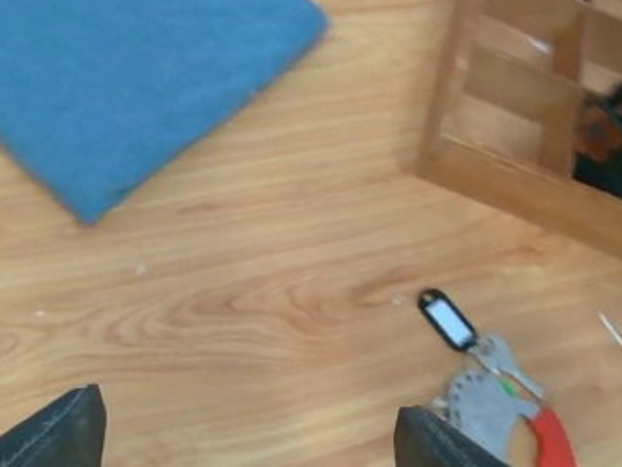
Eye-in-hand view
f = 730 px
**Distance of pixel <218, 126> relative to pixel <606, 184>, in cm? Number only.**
26.0

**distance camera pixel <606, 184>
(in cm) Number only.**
50.8

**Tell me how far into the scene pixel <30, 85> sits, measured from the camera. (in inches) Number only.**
17.9

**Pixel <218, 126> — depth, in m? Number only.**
0.501

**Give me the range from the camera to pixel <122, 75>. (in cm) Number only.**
47.7

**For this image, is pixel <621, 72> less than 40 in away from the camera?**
yep

